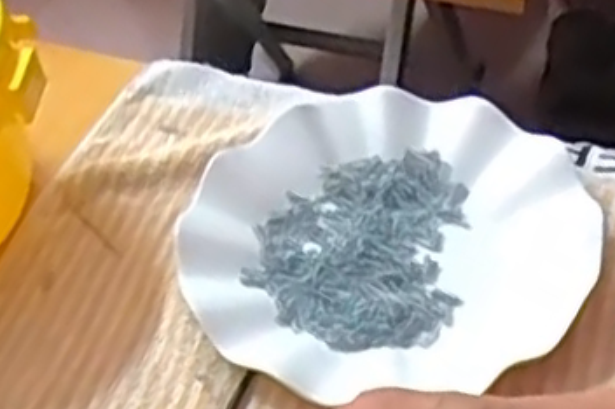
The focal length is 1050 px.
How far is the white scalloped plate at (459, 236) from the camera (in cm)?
48.7
